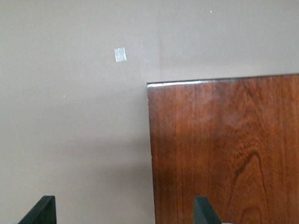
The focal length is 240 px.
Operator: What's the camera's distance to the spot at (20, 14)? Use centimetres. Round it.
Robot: roughly 54 centimetres
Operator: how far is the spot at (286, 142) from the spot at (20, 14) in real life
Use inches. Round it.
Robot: roughly 24 inches
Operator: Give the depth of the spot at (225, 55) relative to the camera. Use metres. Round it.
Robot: roughly 0.56 metres
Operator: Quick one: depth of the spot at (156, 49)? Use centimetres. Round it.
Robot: roughly 55 centimetres
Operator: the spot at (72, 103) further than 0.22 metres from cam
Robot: yes
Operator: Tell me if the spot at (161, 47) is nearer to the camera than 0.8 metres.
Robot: yes
